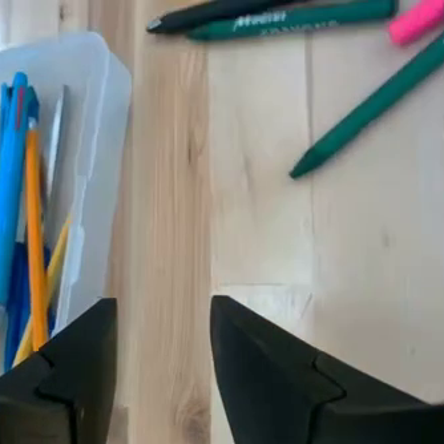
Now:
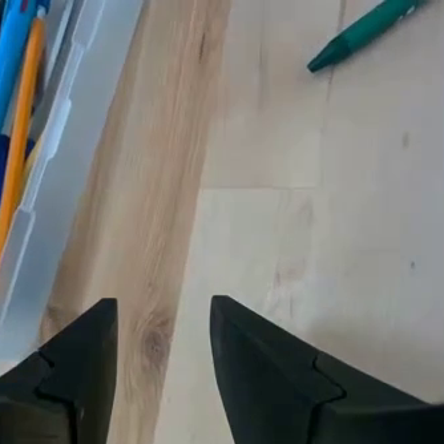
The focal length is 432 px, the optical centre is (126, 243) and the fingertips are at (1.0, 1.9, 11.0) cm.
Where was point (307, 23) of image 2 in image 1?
[281, 131]
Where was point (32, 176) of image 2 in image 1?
[61, 300]
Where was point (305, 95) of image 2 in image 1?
[290, 199]
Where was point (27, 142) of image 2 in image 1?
[44, 249]
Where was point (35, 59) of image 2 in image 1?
[35, 170]
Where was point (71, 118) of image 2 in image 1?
[86, 243]
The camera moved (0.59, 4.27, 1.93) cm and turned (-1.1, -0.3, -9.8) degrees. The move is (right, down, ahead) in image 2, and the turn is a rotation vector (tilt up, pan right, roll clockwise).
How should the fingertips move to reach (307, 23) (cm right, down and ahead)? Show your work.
In image 1: (281, 131)
Lens distortion: small
With the camera's turn undone = (281, 131) rotated by (1.1, 0.3, 9.8) degrees = (302, 150)
Disparity in y = 150 − 23 = 127 px
Pixels from centre = 150 − 243 = -93 px
Depth = (focal length × move down − pixels from centre × move ahead) ÷ disparity = (432 × 4.27 − (-93) × 1.93) ÷ 127 = (1844.64 − (-179.49)) ÷ 127 = 2024.13 ÷ 127 = 15.9 cm
Right of the camera ≈ 6.8 cm
Down from the camera ≈ -8.2 cm
Offset = (right, down, depth) − fingertips = (6.8, -8.2, 15.9) − (1.0, 1.9, 11.0) = (5.8, -10.1, 4.9) cm
Is that point where the fingertips would close? no
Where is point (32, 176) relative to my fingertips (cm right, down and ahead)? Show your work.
In image 1: (61, 300)
Lens distortion: small
With the camera's turn undone = (61, 300) rotated by (1.1, 0.3, 9.8) degrees = (55, 280)
Disparity in y = 280 − 176 = 104 px
Pixels from centre = 280 − 243 = 37 px
Depth = (focal length × move down − pixels from centre × move ahead) ÷ disparity = (432 × 4.27 − 37 × 1.93) ÷ 104 = (1844.64 − 71.41) ÷ 104 = 1773.23 ÷ 104 = 17.1 cm
Right of the camera = (x − centre x) × depth ÷ focal length = (32 − 126) × 17.1 ÷ 432 = -3.7 cm
Down from the camera = (y − centre y) × depth ÷ focal length = (176 − 243) × 17.1 ÷ 432 = -2.7 cm
Offset = (right, down, depth) − fingertips = (-3.7, -2.7, 17.1) − (1.0, 1.9, 11.0) = (-4.7, -4.6, 6.1) cm
Is that point where the fingertips would close? no
